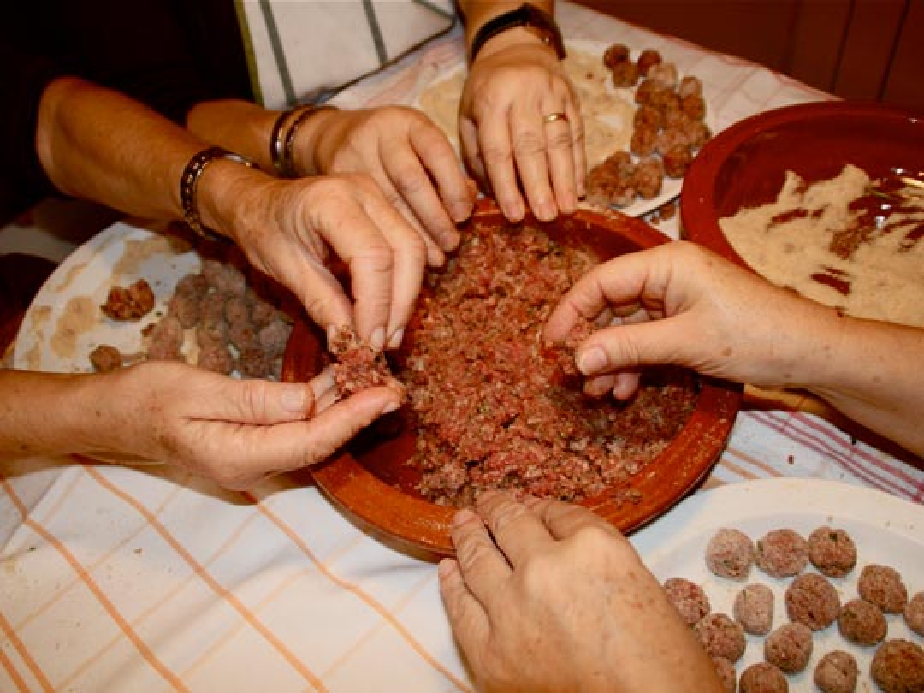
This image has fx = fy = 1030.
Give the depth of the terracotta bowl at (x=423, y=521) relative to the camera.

Depth: 57.0 centimetres.

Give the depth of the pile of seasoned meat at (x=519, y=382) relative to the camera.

Depth: 64.3 centimetres.

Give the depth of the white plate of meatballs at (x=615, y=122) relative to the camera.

Depth: 84.5 centimetres.

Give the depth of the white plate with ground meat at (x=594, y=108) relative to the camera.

Depth: 85.7 centimetres.

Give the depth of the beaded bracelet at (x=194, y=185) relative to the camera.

Depth: 70.6 centimetres.

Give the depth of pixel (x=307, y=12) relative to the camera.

Depth: 87.5 centimetres.

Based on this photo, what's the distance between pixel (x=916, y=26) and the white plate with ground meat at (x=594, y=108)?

Estimated: 55.8 centimetres.

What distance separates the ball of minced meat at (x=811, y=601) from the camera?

Looks like 57.1 centimetres.

